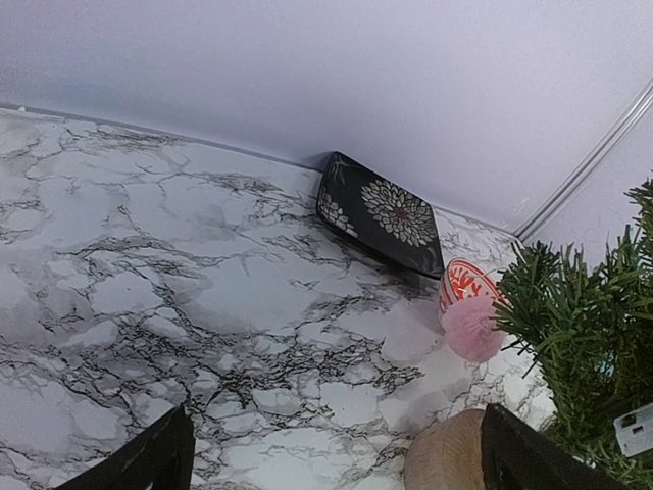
Query: Say someone nudges the pink pompom seen at <463, 327> straight away from the middle of the picture. Would it slide right or left?
A: left B: right
Result: B
Query: If the frame stays fixed, which way must the picture move to put the pink pompom seen at <463, 327> in the centre, right or left?
A: left B: right
Result: A
